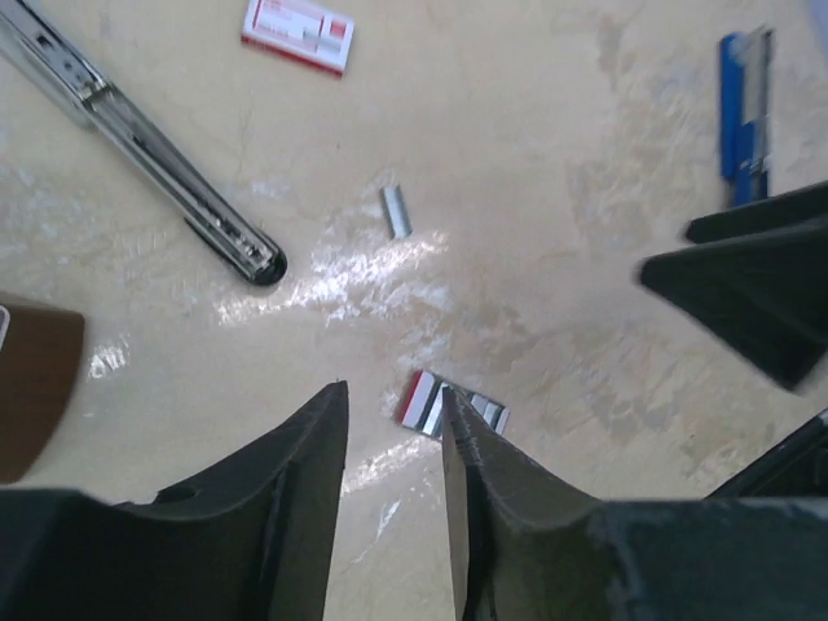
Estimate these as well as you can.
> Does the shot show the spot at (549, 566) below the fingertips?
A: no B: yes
B
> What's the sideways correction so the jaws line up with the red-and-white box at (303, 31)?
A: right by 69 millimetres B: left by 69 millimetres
B
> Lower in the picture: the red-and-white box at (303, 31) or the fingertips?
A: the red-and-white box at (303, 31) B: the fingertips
B
